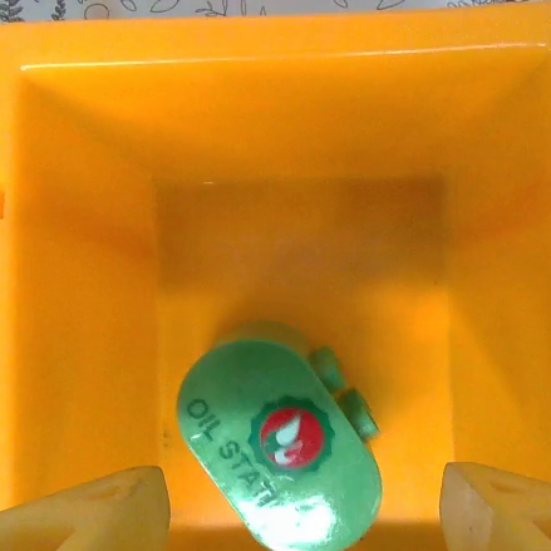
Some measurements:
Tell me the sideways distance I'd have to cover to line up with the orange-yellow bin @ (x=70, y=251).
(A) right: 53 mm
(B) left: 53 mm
(B) left: 53 mm
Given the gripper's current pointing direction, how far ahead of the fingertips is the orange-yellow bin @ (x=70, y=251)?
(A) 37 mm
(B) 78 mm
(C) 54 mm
(A) 37 mm
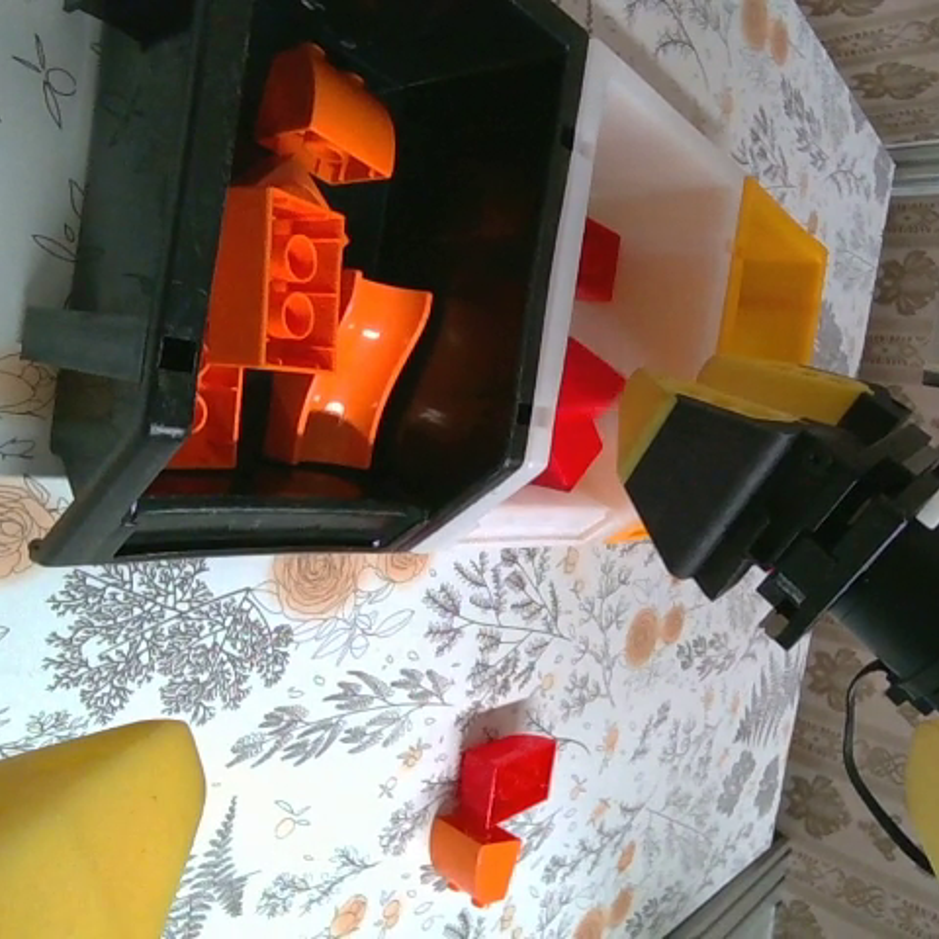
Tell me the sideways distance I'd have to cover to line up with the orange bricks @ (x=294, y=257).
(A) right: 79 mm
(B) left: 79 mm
(B) left: 79 mm
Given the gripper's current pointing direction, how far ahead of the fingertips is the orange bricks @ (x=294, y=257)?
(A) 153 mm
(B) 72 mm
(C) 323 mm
(A) 153 mm
